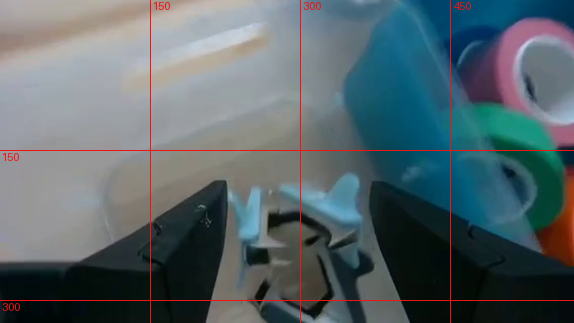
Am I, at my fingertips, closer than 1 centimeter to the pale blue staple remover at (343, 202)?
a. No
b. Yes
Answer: a
